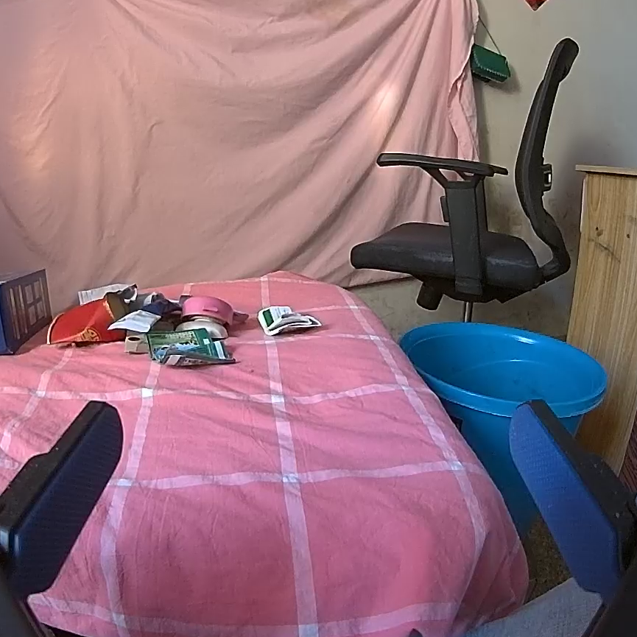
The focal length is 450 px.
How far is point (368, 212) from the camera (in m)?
1.438
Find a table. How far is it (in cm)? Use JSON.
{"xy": [289, 494], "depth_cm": 23.6}
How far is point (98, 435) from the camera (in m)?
0.092
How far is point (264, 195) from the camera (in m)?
1.392
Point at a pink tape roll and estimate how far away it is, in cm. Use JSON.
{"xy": [206, 310], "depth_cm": 45.2}
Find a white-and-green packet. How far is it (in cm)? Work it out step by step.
Position in the image: (286, 319)
Edge pixels: (259, 323), (308, 314)
Apparent size = √((308 - 259)² + (323 - 314)²) = 50 px
Physical size ≈ 5.4 cm
Depth = focal length × physical size / apparent size = 450 × 5.4 / 50 = 48.6 cm
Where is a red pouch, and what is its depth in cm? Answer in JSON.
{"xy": [83, 326], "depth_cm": 41.0}
